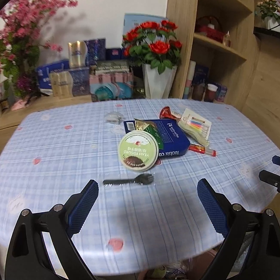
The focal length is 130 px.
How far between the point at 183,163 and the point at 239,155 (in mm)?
219

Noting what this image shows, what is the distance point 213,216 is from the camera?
0.236 ft

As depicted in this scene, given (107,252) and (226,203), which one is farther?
(107,252)

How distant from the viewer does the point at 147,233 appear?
18.2 centimetres

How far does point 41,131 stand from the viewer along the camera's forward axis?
38.1cm

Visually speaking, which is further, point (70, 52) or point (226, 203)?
point (70, 52)

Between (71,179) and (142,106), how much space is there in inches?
15.63

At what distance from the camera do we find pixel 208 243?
0.164m

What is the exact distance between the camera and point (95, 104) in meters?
0.536

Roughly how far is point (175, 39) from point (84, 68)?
1.662 feet

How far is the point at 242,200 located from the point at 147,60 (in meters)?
0.587

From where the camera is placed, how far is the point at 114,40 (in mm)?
669

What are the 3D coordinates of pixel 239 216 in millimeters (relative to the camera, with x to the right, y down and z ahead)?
(59, 46, 53)

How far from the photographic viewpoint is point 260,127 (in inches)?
22.97

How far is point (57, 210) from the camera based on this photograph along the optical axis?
0.064 metres

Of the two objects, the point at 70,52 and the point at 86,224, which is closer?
the point at 86,224

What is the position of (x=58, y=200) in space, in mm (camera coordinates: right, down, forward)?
(-166, 120, 210)

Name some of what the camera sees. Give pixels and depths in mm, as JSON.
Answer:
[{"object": "yogurt lid", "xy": [138, 150], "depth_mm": 271}, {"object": "blue coffee box", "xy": [165, 137], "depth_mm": 319}, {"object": "black plastic spoon", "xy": [129, 181], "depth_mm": 264}]
